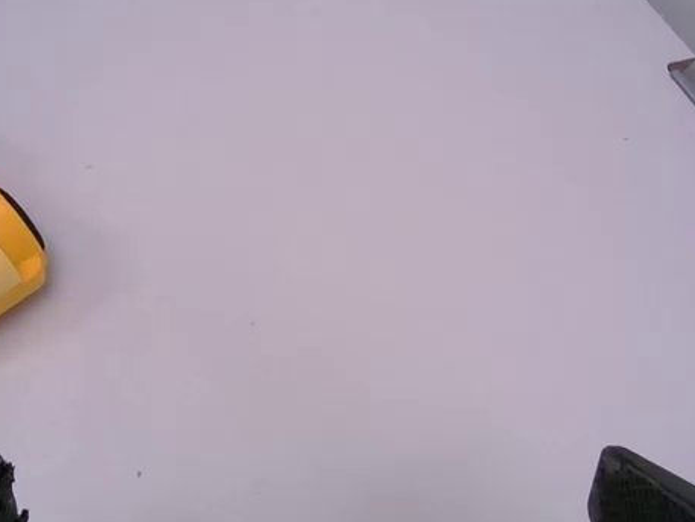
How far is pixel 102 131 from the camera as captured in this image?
0.236 m

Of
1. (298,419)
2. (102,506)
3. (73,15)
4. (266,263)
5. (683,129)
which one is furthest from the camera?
(683,129)

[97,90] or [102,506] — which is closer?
[102,506]

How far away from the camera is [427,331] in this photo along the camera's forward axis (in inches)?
9.08

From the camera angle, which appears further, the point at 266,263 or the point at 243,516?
the point at 266,263

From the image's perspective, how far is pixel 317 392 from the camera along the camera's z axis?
20.8 cm

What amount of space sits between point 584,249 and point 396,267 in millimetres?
90

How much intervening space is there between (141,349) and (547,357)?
154 millimetres

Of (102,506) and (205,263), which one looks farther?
(205,263)

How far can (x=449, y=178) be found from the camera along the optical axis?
0.270m

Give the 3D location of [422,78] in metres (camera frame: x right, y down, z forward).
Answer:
(0.036, -0.090, 0.297)

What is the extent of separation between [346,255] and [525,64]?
0.531ft

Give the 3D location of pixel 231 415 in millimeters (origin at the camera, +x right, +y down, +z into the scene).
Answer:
(-39, 52, 197)

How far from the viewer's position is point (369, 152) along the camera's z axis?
0.266 metres

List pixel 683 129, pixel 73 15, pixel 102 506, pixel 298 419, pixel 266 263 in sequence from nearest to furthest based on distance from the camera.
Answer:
1. pixel 102 506
2. pixel 298 419
3. pixel 266 263
4. pixel 73 15
5. pixel 683 129

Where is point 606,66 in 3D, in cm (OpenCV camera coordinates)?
(14.2, -10.7, 33.9)

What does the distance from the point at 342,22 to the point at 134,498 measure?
0.239 m

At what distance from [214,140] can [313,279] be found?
7.5cm

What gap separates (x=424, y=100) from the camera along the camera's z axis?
29.0 centimetres

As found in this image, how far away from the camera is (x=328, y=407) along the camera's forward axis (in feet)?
0.677

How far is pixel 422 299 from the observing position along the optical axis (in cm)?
23.7

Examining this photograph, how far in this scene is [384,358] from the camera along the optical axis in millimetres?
221

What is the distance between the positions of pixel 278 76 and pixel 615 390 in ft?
0.641
